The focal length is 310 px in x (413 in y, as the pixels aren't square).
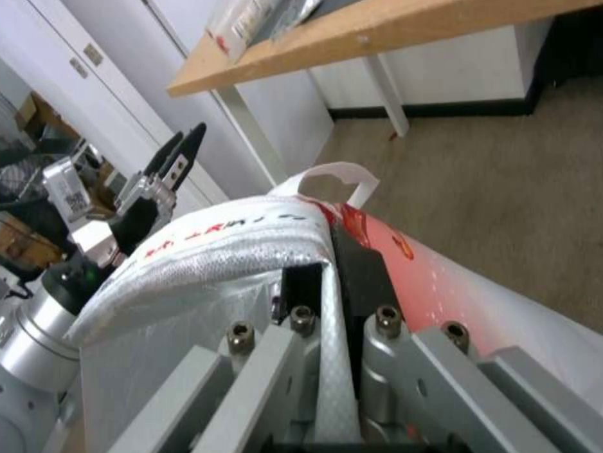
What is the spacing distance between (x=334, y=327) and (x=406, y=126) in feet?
4.214

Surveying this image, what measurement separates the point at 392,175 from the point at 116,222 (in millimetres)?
1069

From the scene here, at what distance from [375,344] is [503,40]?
1.042 m

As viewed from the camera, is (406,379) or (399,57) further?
(399,57)

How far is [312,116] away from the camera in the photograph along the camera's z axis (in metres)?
1.539

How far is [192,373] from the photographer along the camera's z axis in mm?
75

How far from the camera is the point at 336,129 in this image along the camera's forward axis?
1.593 metres

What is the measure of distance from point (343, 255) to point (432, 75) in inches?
45.03

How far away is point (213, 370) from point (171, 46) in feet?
4.148

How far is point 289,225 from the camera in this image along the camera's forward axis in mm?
129

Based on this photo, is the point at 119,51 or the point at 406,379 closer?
the point at 406,379

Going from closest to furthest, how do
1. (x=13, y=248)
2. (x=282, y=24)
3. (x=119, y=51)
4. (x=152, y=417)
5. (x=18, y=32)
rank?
(x=152, y=417)
(x=282, y=24)
(x=18, y=32)
(x=119, y=51)
(x=13, y=248)

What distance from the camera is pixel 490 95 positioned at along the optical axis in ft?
3.306

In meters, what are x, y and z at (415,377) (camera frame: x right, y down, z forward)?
(0.029, 0.029, 0.080)

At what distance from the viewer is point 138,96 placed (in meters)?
0.986

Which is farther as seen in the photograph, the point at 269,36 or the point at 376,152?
the point at 376,152

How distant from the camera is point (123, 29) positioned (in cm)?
104.3

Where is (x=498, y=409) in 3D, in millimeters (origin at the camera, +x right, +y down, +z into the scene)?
(40, 28, 62)

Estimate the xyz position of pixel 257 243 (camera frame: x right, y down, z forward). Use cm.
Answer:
(-1.8, 0.5, 12.6)

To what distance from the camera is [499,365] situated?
0.075m

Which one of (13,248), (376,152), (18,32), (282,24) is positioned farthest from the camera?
(13,248)

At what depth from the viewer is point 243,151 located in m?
1.403

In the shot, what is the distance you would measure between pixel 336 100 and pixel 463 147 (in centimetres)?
65.6
